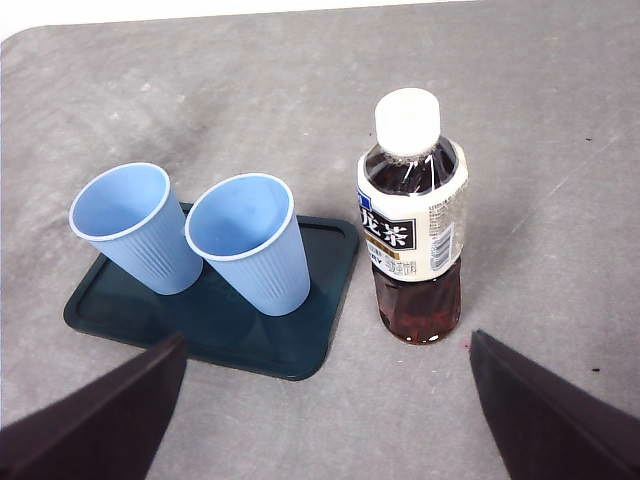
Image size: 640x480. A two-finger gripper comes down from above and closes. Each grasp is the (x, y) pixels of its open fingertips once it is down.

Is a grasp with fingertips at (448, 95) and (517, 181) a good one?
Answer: No

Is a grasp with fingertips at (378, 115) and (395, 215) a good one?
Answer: Yes

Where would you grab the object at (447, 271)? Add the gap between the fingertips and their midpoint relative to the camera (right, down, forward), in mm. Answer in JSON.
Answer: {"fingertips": [[341, 167], [482, 152]], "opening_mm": 72, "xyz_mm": [43, -41, 235]}

